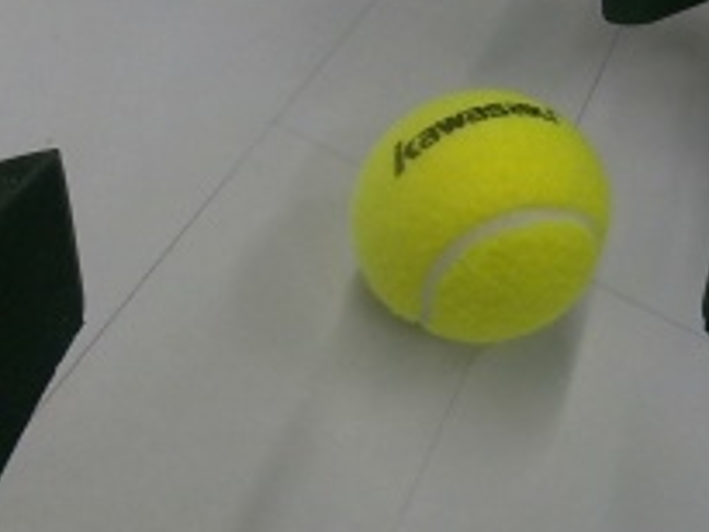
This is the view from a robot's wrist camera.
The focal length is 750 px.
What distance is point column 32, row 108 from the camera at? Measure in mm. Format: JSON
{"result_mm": 239}
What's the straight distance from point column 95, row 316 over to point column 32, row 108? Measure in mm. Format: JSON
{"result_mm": 81}
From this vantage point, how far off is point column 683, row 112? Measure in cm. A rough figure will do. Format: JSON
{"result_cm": 30}
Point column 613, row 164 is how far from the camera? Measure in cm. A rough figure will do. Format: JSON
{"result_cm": 27}
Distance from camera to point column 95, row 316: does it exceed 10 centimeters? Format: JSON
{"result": true}
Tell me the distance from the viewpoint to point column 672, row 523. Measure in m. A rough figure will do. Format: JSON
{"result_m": 0.20}
